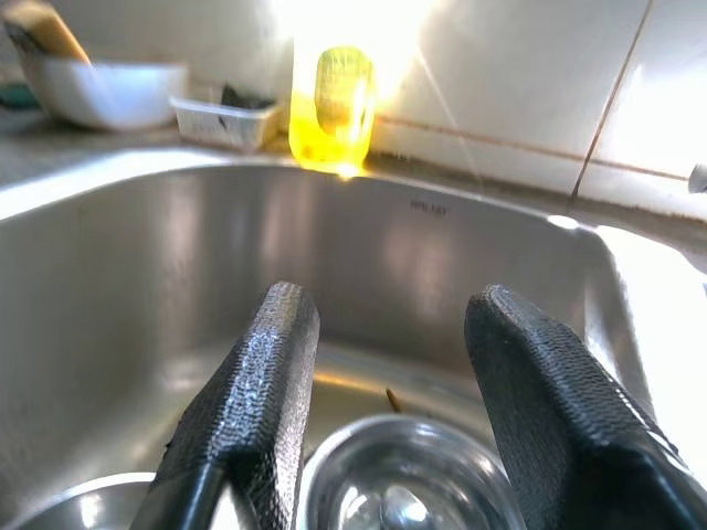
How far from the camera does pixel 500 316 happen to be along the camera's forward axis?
8.4 cm

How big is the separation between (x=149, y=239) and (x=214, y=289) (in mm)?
74

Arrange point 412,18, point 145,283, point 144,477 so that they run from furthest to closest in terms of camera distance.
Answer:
point 412,18 → point 145,283 → point 144,477

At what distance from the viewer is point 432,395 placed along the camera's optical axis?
0.407m

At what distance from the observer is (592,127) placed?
0.376 meters

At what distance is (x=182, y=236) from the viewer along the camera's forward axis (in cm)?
34.7

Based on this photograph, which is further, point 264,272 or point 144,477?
point 264,272

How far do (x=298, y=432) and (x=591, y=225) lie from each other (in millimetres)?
346

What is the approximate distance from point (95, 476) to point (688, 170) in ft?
1.671

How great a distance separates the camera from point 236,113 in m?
0.372

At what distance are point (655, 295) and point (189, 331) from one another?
1.162ft

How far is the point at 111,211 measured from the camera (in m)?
0.299

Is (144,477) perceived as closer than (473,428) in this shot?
Yes

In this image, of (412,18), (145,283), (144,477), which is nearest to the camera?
(144,477)

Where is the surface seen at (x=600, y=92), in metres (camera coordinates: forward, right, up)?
(0.364, 0.199, 0.135)

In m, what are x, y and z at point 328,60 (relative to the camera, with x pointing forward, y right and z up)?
(0.339, -0.021, 0.150)

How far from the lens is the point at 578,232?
13.71 inches

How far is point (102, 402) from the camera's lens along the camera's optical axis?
1.069 ft

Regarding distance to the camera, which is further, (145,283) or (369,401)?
(369,401)

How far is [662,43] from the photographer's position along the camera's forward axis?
1.117 feet

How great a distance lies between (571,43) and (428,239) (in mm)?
191

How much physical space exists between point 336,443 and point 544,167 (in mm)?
292

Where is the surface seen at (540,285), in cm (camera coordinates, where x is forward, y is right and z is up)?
(36.7, 15.2, -2.2)
